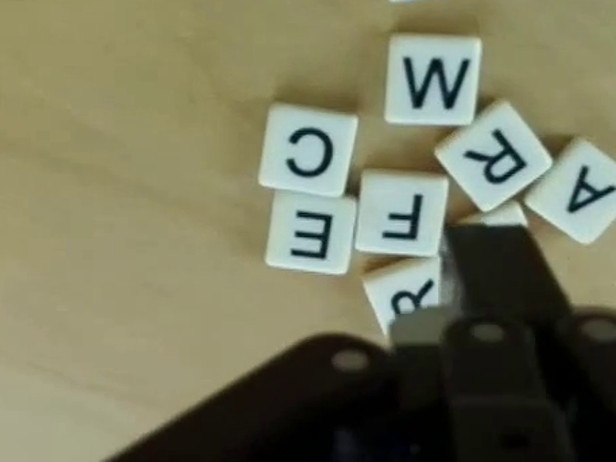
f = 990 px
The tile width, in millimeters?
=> 19 mm
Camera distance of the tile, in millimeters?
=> 213 mm
